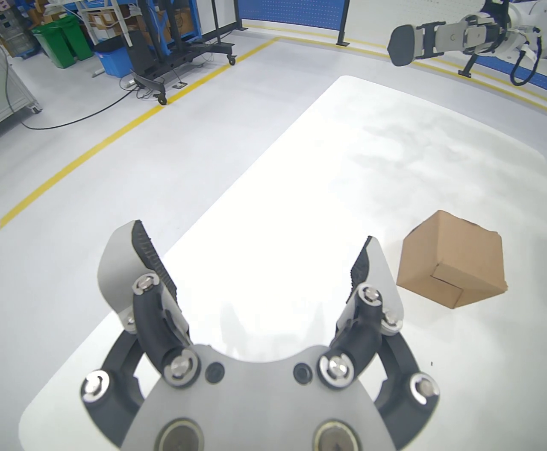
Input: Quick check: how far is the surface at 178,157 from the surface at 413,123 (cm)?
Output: 129.9 centimetres
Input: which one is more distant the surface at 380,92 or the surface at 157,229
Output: the surface at 157,229
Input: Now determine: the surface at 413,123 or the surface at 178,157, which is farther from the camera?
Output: the surface at 178,157
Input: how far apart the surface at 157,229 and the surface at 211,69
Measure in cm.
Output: 199.8 centimetres
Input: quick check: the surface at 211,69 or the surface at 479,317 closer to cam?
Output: the surface at 479,317
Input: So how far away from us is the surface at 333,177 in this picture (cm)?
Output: 38.8 centimetres
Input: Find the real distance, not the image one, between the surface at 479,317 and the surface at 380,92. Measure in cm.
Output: 60.2 centimetres
